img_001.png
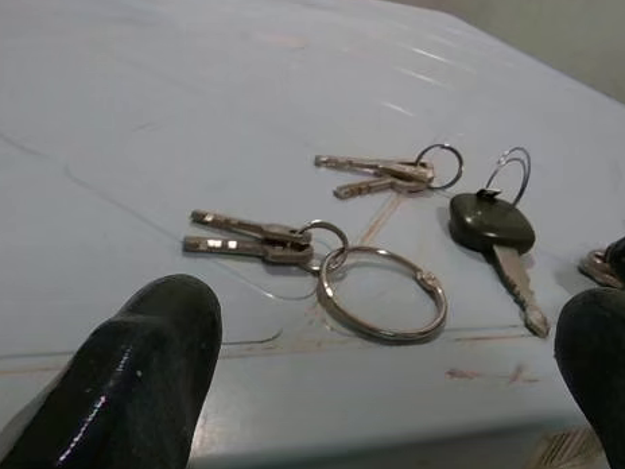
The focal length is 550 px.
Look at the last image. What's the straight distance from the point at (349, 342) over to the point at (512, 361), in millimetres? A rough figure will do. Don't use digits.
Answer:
fifty millimetres
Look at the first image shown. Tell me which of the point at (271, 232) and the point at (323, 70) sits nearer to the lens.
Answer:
the point at (271, 232)
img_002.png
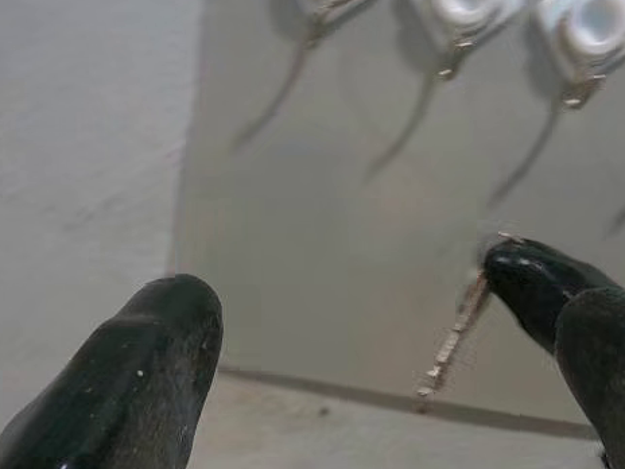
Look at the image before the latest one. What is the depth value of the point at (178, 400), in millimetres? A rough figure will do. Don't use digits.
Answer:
eighty-one millimetres
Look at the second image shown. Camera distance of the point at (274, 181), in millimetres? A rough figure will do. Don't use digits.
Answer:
two hundred sixty-seven millimetres
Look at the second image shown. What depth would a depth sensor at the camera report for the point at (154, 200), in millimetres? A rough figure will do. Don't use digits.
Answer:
two hundred seventy-three millimetres
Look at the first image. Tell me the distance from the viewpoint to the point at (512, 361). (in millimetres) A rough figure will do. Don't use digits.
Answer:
one hundred fifty-eight millimetres
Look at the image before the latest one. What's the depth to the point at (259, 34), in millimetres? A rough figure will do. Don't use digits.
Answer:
four hundred seventy-one millimetres
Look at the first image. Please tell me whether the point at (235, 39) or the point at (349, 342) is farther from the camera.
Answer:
the point at (235, 39)
